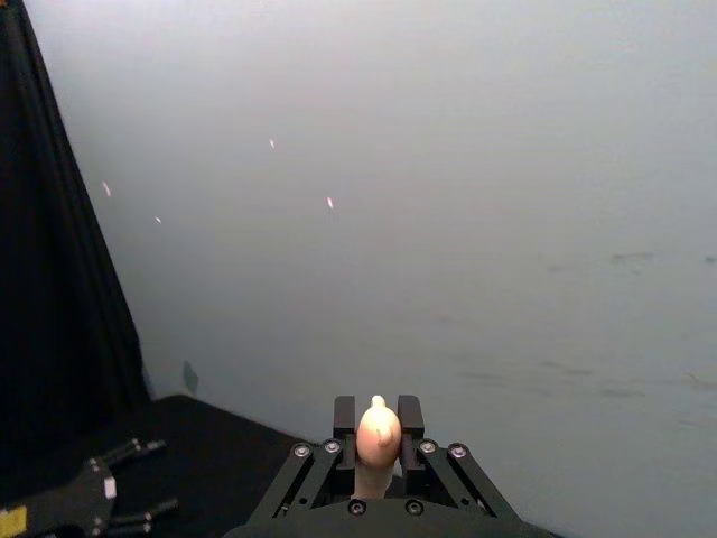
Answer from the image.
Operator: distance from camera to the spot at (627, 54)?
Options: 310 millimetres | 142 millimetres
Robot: 310 millimetres
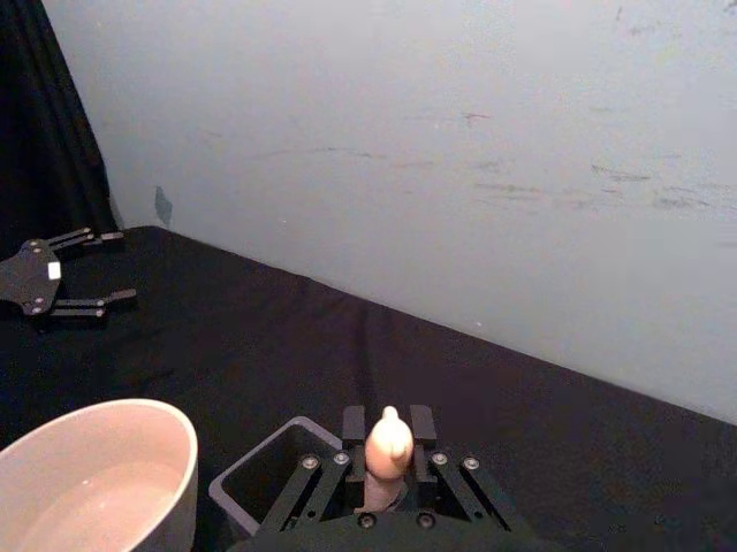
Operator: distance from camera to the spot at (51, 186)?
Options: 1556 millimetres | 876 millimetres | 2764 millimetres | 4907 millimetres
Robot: 876 millimetres
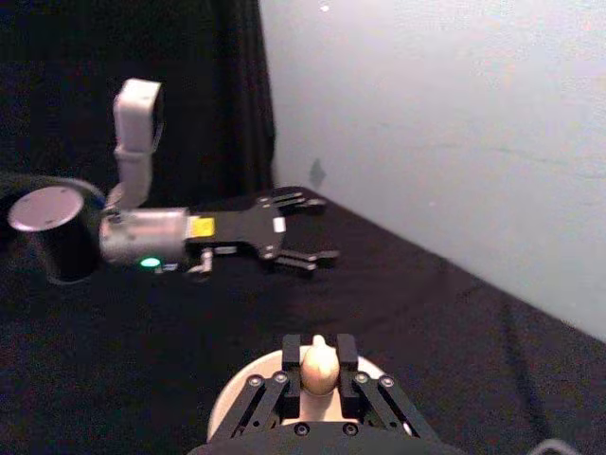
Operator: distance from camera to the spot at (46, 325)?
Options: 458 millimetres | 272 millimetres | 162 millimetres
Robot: 458 millimetres
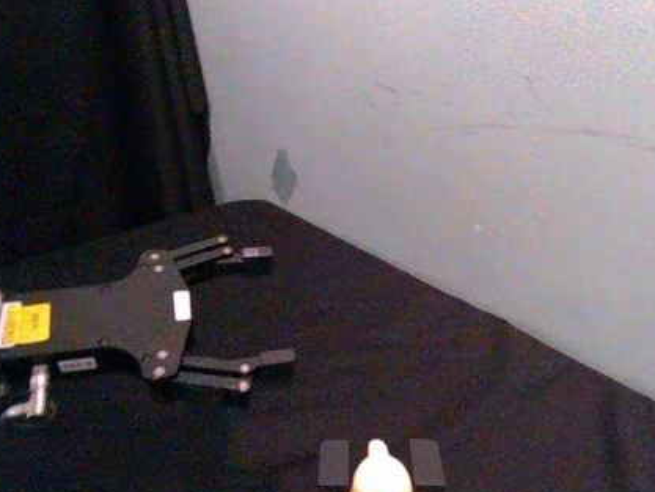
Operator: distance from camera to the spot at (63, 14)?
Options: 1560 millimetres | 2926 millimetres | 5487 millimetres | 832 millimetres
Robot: 832 millimetres
